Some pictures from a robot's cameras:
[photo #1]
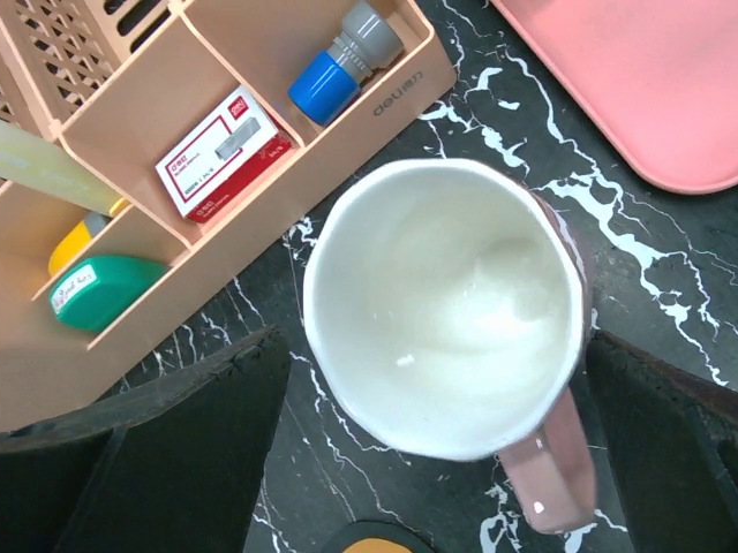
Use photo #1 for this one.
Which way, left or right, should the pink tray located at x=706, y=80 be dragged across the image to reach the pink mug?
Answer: left
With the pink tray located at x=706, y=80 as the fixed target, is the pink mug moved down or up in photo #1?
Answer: up
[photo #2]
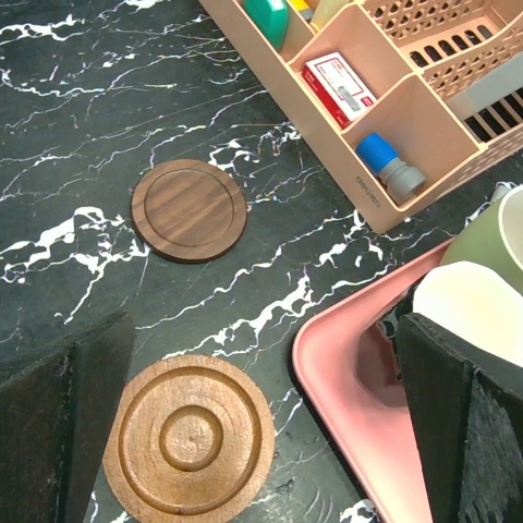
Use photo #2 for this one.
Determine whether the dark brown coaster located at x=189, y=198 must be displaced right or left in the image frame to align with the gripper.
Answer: right
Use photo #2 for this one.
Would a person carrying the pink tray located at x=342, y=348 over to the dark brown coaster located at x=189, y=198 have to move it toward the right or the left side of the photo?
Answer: left
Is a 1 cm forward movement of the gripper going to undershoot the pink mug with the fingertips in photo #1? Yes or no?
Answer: yes
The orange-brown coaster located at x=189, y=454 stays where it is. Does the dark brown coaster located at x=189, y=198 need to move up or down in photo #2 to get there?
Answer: down
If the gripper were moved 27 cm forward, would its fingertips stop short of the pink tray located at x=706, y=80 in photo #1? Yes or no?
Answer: no
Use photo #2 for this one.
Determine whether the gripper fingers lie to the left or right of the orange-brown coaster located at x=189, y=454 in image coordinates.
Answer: right
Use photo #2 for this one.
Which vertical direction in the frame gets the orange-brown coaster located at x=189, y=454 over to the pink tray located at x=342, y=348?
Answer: up
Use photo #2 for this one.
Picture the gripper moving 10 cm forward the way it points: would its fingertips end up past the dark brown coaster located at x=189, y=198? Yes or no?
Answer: no
